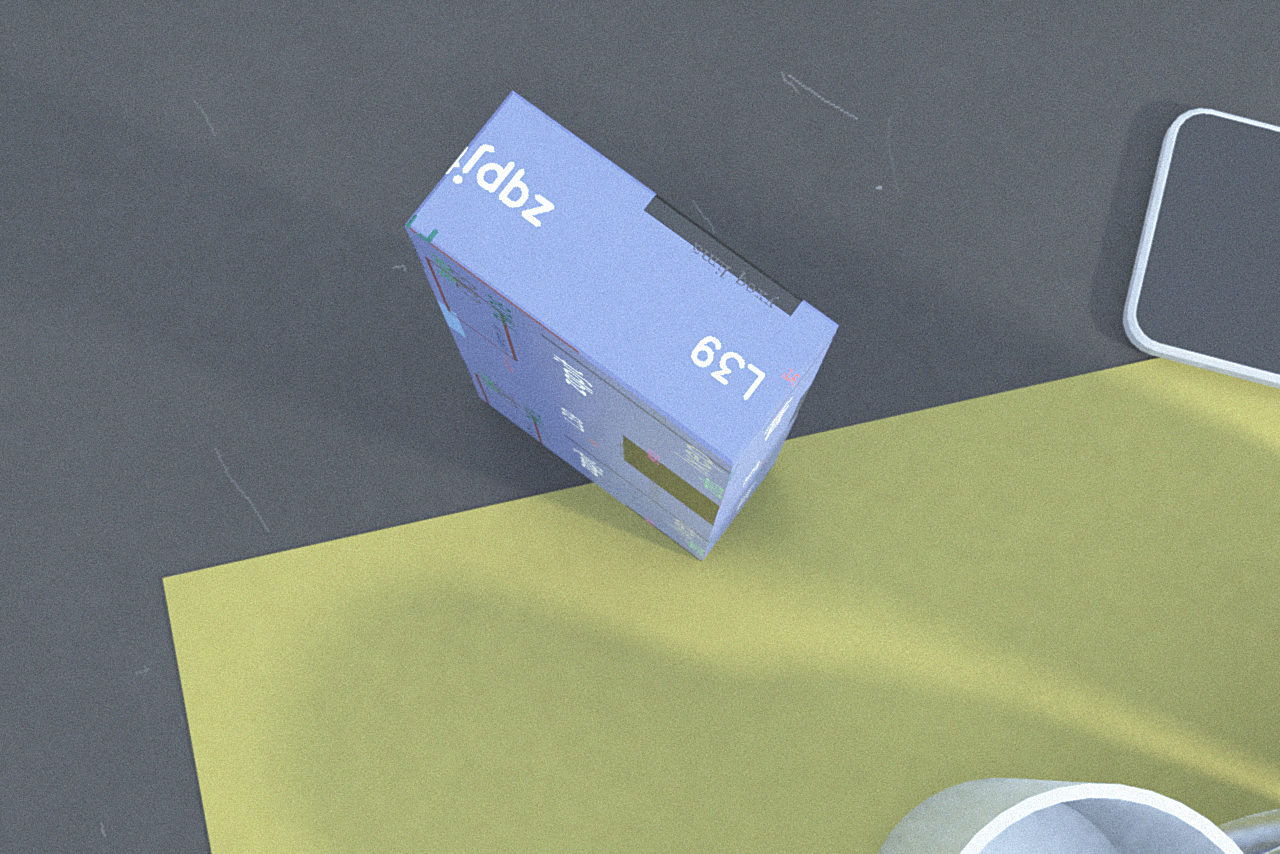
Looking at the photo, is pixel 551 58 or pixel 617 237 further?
pixel 551 58

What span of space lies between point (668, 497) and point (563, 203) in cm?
11.1

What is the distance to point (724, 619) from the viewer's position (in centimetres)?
51.8

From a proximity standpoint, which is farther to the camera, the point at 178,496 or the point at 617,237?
the point at 178,496

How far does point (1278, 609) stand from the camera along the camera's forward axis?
1.702 feet

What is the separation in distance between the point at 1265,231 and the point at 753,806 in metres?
0.220

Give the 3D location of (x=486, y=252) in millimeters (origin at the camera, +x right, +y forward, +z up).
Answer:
(-30, 355, 34)

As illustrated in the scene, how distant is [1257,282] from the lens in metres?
0.527

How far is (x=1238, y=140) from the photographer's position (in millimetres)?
534

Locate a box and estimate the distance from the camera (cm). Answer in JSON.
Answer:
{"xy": [615, 324], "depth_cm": 35.3}

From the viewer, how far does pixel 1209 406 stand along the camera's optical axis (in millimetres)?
529

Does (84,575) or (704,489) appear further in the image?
(84,575)

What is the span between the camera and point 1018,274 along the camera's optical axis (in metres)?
0.537

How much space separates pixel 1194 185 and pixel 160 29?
12.13 inches

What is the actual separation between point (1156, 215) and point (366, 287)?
230 mm

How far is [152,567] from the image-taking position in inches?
20.53

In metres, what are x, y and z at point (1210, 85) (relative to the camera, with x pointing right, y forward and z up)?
(0.170, 0.547, 0.102)

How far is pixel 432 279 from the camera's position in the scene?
394 millimetres
